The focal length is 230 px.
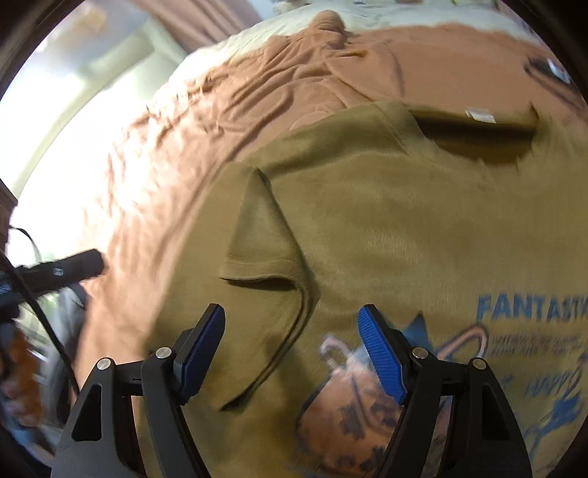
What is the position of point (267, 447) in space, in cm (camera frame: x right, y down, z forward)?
(-1.4, 11.7, 10.5)

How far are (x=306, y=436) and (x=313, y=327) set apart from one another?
6.6 centimetres

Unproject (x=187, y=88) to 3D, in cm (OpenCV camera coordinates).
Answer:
(-30.3, -47.7, 51.2)

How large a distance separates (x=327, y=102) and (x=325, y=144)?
0.095m

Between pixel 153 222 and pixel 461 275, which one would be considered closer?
pixel 461 275

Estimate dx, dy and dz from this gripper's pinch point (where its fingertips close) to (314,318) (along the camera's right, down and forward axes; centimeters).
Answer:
(1.2, 0.1, 0.3)

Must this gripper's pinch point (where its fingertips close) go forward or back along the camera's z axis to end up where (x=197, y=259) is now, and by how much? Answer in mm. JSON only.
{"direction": "forward", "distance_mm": 54}

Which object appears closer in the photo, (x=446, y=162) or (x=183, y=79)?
(x=446, y=162)

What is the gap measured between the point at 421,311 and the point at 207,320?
0.347 ft

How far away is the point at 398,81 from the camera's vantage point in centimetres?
18.0

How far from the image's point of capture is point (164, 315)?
171 mm

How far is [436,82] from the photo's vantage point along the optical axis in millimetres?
162

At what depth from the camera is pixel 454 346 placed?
92 mm

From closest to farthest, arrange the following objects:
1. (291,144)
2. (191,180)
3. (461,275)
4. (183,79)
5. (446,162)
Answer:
1. (461,275)
2. (446,162)
3. (291,144)
4. (191,180)
5. (183,79)

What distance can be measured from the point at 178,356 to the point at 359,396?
9.0cm

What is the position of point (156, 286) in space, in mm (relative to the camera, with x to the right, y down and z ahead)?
(-152, 38, 231)

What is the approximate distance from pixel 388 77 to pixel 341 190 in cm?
15.9

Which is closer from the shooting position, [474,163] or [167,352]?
[167,352]

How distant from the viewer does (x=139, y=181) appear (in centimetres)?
41.5

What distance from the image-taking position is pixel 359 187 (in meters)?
0.163

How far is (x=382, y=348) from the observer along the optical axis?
0.266 ft

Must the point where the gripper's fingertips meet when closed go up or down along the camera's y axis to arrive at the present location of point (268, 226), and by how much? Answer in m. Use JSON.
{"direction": "up", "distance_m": 0.055}

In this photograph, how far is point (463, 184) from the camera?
0.129 metres

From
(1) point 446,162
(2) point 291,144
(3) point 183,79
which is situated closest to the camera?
(1) point 446,162

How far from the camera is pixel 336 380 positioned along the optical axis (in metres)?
0.111

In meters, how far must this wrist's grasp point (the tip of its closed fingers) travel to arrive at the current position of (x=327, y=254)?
0.045

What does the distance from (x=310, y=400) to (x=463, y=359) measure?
0.280 feet
